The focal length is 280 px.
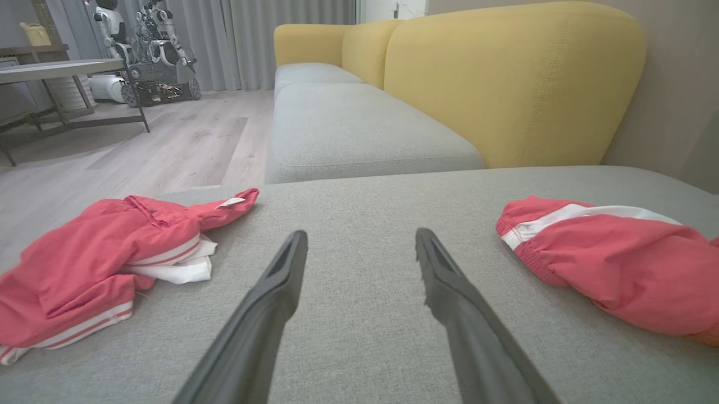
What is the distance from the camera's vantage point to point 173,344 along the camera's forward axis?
21.4 centimetres

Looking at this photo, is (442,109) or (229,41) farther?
(229,41)

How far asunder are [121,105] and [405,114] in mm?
3125

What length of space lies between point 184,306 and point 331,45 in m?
2.836

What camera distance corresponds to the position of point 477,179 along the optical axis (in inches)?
18.48

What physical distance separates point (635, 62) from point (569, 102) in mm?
183

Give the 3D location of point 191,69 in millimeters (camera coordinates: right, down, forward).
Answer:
(-1760, -1516, 2809)

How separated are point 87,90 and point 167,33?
917mm

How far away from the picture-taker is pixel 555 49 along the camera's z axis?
0.572 meters

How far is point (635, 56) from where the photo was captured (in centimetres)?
58.7

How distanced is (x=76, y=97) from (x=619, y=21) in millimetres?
3509

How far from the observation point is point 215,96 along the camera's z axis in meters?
3.009

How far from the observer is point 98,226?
10.07 inches

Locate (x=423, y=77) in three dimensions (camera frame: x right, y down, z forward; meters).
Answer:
(0.257, -0.551, 1.093)

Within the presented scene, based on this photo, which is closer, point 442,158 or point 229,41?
point 442,158

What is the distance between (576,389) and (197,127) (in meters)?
2.392

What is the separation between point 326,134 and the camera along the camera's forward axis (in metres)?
0.713

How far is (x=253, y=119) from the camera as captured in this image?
220.8 centimetres

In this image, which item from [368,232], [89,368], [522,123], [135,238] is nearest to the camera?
[89,368]

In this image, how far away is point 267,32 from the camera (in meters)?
3.152

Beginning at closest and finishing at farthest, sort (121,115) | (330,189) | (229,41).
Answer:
1. (330,189)
2. (121,115)
3. (229,41)

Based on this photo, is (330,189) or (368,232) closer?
(368,232)

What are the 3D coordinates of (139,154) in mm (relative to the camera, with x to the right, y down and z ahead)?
(-1264, -342, 1534)
